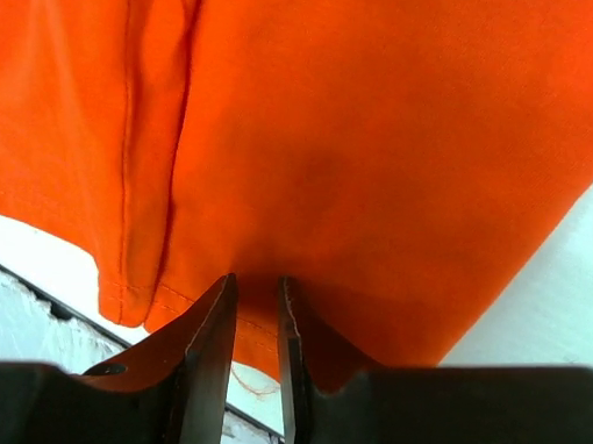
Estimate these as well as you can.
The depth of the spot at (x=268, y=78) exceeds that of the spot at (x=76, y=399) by 0.08 m.
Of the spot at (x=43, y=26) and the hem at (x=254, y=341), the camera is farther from the hem at (x=254, y=341).
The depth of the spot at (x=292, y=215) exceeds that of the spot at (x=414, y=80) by 0.03 m.
